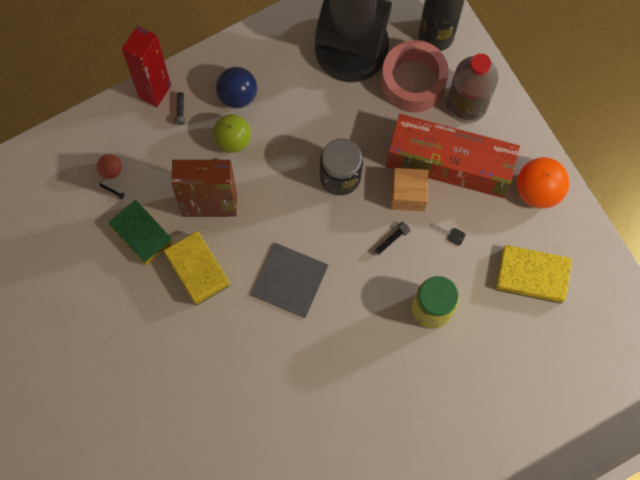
camera range to the box at (204, 187) (metres) ... 1.80
nearer item, the spot at (48, 41) vs the bolt at (180, 109) ... bolt at (180, 109)
depth reading for the key at (452, 234) (metres) ... 1.94
